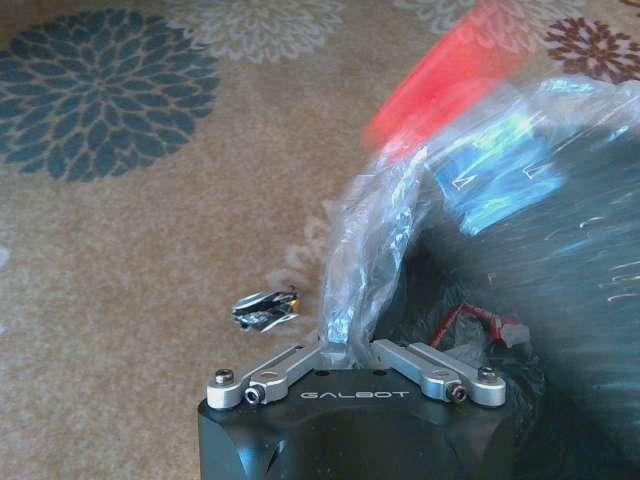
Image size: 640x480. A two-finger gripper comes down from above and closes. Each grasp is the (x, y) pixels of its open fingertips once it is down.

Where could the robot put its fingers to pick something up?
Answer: [[264, 290], [269, 339]]

